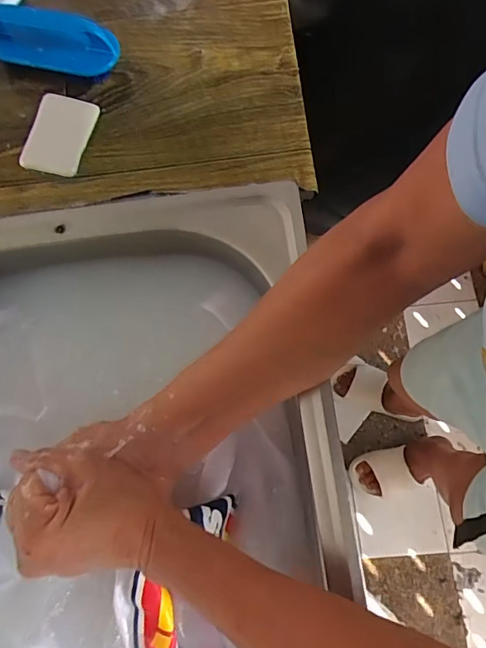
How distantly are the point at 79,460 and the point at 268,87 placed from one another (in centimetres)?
35.9

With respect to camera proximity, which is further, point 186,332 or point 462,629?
point 462,629

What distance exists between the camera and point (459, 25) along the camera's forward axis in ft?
2.84

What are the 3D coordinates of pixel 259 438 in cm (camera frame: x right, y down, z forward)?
(1.4, 9.6, 38.1)

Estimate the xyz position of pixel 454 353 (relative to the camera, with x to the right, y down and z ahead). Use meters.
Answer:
(0.250, 0.035, 0.540)

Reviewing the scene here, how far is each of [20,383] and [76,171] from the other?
0.20 metres

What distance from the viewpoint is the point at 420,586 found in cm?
103.1

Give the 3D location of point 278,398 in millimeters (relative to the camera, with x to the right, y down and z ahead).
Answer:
(26, 53, 326)

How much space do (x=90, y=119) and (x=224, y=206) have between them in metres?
0.15

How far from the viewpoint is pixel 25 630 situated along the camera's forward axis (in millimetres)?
352

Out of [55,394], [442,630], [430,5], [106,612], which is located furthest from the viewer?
[442,630]

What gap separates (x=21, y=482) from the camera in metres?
0.29

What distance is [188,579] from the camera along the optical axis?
0.27 meters

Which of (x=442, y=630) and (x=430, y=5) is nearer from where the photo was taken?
(x=430, y=5)

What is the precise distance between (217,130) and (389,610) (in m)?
1.07

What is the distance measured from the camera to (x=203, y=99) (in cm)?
42.4

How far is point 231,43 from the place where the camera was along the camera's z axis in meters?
0.44

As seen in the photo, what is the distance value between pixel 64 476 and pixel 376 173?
0.83 m

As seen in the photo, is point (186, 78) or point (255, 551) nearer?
point (255, 551)

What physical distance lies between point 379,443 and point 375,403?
9.8 cm

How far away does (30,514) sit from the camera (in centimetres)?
26.3

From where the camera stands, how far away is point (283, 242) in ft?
1.28

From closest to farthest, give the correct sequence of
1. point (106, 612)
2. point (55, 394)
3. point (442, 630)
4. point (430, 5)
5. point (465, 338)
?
point (106, 612)
point (55, 394)
point (465, 338)
point (430, 5)
point (442, 630)
